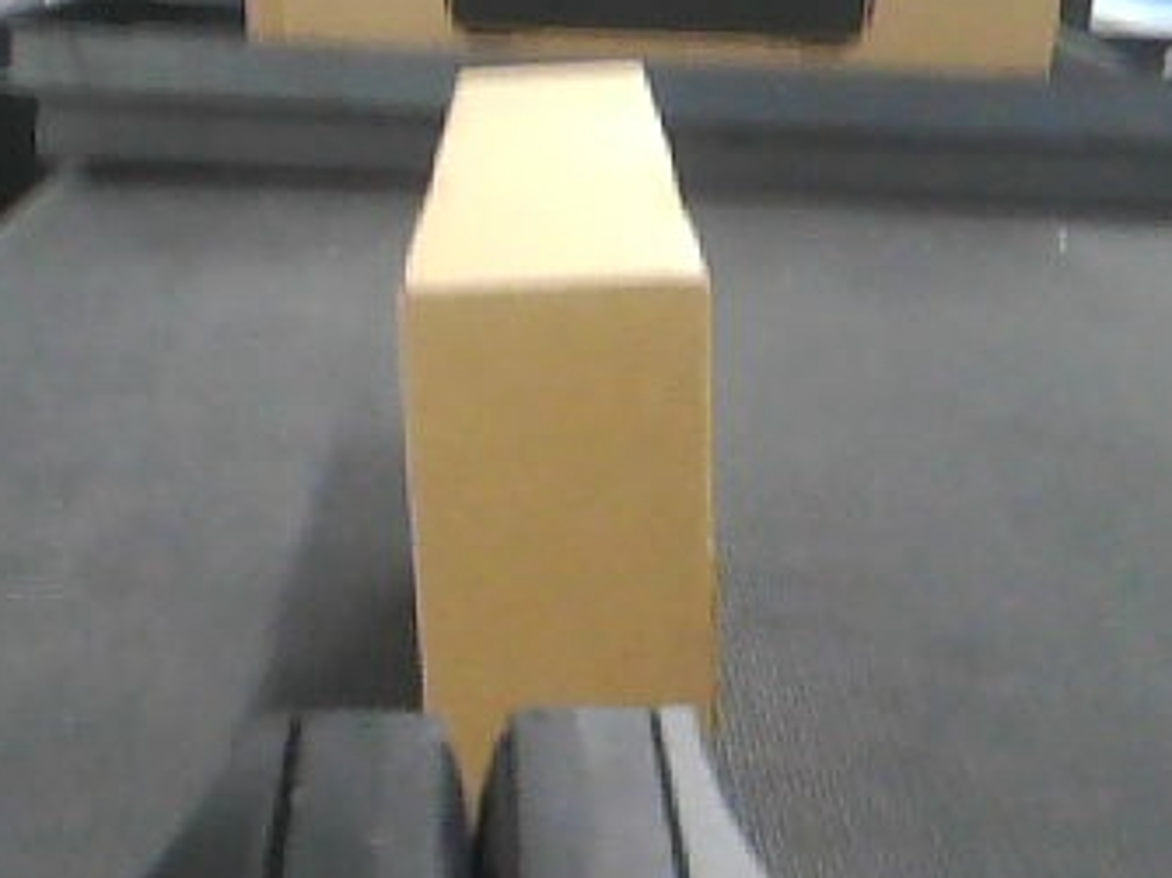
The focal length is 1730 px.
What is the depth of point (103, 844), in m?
0.391
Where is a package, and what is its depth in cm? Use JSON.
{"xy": [554, 428], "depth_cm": 30.7}
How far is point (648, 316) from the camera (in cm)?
30.2
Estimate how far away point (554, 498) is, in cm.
31.1
